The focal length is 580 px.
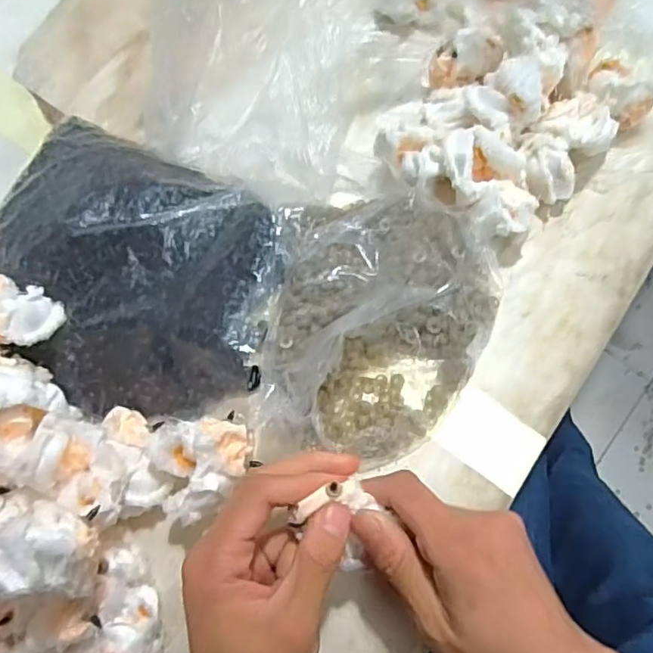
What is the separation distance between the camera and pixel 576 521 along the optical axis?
1.829 ft

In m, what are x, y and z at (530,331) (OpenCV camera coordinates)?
(0.137, 0.003, 0.385)

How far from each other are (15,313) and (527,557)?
31.5cm

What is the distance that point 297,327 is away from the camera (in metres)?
0.389

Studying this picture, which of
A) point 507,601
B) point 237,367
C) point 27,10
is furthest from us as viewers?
point 27,10

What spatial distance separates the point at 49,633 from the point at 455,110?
41.2cm

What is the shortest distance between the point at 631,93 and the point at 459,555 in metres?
0.345

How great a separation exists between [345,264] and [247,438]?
13.1cm

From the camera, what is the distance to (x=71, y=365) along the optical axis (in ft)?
1.264

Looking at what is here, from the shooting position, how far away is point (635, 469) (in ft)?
3.331

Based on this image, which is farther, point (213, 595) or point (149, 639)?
point (149, 639)

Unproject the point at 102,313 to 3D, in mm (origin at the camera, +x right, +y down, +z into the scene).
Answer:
(-142, -8, 383)

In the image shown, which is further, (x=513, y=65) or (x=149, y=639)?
(x=513, y=65)

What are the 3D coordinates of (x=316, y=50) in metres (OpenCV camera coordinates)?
(-0.006, -0.178, 0.381)

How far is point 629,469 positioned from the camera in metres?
1.016

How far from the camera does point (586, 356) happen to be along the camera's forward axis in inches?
14.76

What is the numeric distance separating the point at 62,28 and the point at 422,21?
0.306 m

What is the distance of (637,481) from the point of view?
100.7 centimetres

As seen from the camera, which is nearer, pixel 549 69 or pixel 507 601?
pixel 507 601

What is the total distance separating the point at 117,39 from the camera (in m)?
0.512

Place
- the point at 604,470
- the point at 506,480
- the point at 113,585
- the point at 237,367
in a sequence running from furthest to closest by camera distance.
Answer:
the point at 604,470 → the point at 237,367 → the point at 506,480 → the point at 113,585

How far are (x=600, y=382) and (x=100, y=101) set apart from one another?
3.096 ft

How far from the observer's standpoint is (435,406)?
1.223ft
